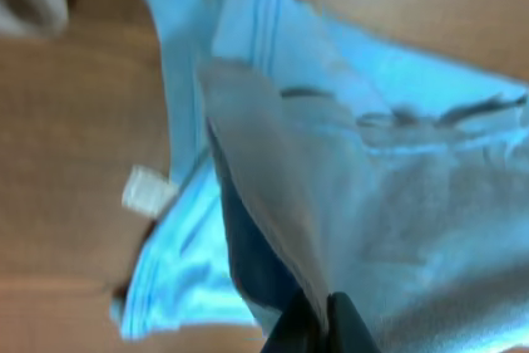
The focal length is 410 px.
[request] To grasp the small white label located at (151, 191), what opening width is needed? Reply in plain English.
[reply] About 25 mm, judging by the image.
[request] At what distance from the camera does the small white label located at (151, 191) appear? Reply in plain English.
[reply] Somewhere near 231 mm.
